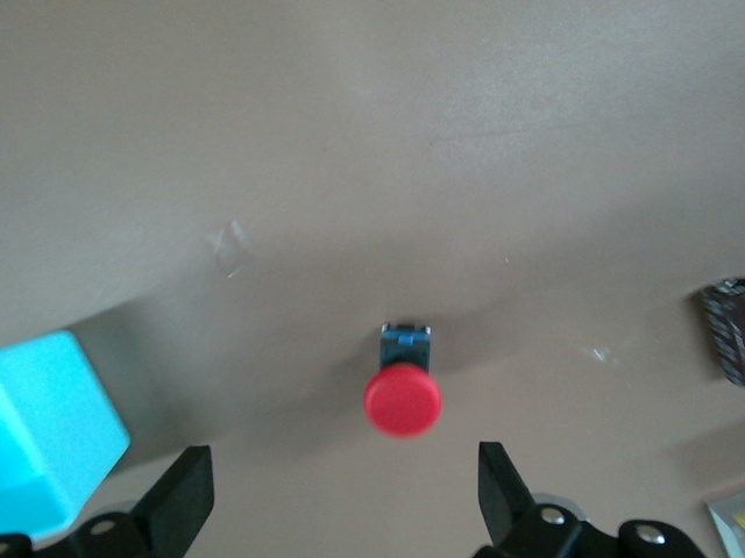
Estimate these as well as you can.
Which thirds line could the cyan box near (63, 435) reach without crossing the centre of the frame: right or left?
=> left
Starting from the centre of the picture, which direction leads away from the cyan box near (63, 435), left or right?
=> right
